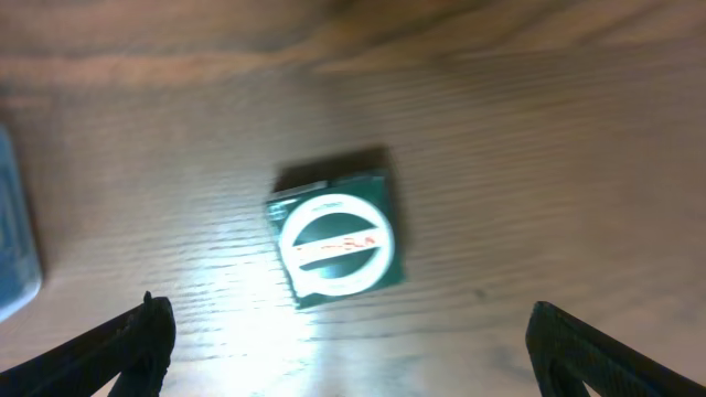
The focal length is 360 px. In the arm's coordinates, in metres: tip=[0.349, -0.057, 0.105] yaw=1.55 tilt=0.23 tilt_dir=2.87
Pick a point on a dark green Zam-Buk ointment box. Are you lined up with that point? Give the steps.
Dark green Zam-Buk ointment box: at (329, 215)
Where the gripper would land: (340, 230)
Offset right in the picture: about -0.006 m
Offset up in the picture: about 0.008 m
Picture right, in the arm's axes = (cos(yaw), sin(yaw)) = (cos(1.55), sin(1.55)) = (0.021, 1.000)
Picture up, in the arm's axes = (-sin(yaw), cos(yaw)) = (-1.000, 0.021)
Move = offset right * picture right + offset up * picture up = -0.006 * (0.021, 1.000) + 0.008 * (-1.000, 0.021) = (-0.008, -0.006) m
New position = tip + move = (0.349, -0.057) + (-0.008, -0.006) = (0.341, -0.063) m
Length of the move = sqrt((-0.008)^2 + (-0.006)^2) = 0.010 m
Lined up (within 0.02 m)? 0.010 < 0.02, so yes
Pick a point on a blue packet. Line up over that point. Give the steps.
Blue packet: at (20, 270)
Where the gripper would land: (340, 230)
Offset right in the picture: about -0.179 m
Offset up in the picture: about -0.028 m
Picture right, in the arm's axes = (cos(yaw), sin(yaw)) = (cos(1.55), sin(1.55)) = (0.021, 1.000)
Picture up, in the arm's axes = (-sin(yaw), cos(yaw)) = (-1.000, 0.021)
Move = offset right * picture right + offset up * picture up = -0.179 * (0.021, 1.000) + (-0.028) * (-1.000, 0.021) = (0.024, -0.180) m
New position = tip + move = (0.349, -0.057) + (0.024, -0.180) = (0.373, -0.237) m
Length of the move = sqrt(0.024^2 + (-0.180)^2) = 0.182 m
Lined up already (within 0.02 m)? 0.182 >= 0.02, so no
